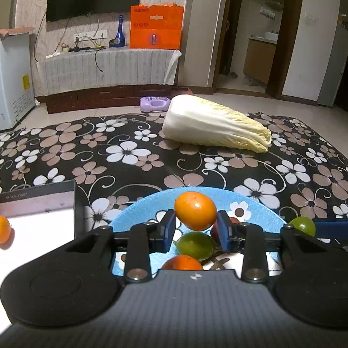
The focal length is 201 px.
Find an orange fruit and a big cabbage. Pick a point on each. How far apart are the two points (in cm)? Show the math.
Orange fruit: pixel (196, 210), depth ≈ 15.1 cm
Big cabbage: pixel (213, 124), depth ≈ 33.0 cm
Offset in the image plane ≈ 11.0 cm
Depth offset = 33.0 - 15.1 = 17.9 cm
Straight-line distance = √(offset in the image plane² + depth offset²) = √(11.0² + 17.9²) = 21.0 cm
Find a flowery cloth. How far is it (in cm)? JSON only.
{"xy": [95, 152], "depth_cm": 31.7}
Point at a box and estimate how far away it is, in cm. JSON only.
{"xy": [34, 217], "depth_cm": 19.0}
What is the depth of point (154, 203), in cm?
21.2
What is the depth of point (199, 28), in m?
1.657
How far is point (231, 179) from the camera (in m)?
0.307
